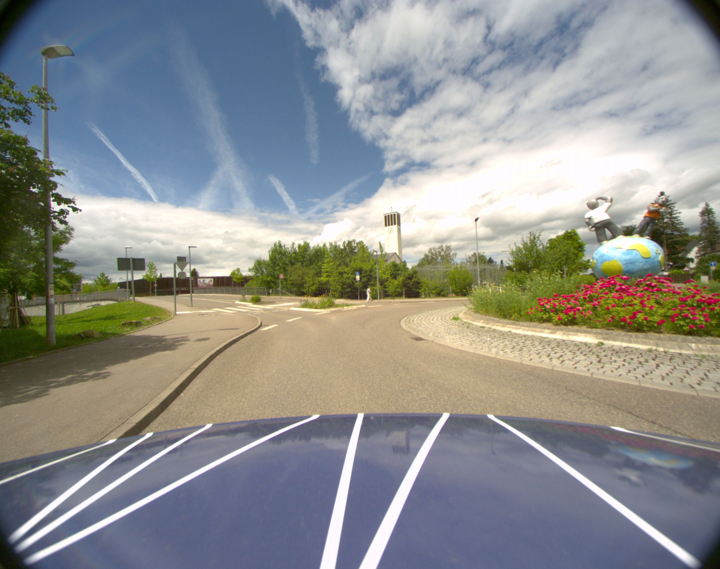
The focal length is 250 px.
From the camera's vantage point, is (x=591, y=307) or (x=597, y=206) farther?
(x=597, y=206)

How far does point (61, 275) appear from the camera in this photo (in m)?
13.1

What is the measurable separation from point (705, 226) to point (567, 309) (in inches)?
4005

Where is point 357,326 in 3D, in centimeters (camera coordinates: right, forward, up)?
(-18, 1090, -169)

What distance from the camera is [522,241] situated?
29282 mm

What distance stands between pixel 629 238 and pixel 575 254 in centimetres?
2822

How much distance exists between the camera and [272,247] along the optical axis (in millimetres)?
41417

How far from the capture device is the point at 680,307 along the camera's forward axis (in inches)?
228

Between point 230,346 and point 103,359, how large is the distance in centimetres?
275

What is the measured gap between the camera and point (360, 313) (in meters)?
15.6

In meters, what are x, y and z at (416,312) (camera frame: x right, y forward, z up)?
(3.26, 14.92, -1.52)

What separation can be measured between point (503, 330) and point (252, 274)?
1570 inches

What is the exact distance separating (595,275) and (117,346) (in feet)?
54.9

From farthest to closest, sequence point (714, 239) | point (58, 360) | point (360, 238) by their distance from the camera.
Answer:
point (714, 239), point (360, 238), point (58, 360)

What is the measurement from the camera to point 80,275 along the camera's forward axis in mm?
13903

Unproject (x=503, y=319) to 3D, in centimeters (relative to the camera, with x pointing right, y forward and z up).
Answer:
(492, 874, -113)

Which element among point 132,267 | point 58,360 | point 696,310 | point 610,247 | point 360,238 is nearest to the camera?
point 696,310

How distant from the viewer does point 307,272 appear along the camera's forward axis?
34.2m

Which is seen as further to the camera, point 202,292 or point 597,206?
point 202,292

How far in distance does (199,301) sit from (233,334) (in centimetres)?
2321

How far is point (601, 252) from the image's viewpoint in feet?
31.2

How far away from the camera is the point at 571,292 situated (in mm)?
8441
